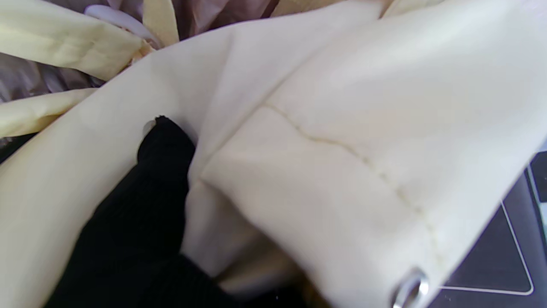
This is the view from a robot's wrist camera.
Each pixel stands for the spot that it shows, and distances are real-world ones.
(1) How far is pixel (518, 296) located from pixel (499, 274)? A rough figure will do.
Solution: 3 cm.
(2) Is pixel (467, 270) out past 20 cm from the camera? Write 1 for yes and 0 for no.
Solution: 1
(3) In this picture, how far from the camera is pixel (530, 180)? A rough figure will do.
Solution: 29 cm.
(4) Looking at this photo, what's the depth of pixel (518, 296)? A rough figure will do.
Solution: 29 cm.
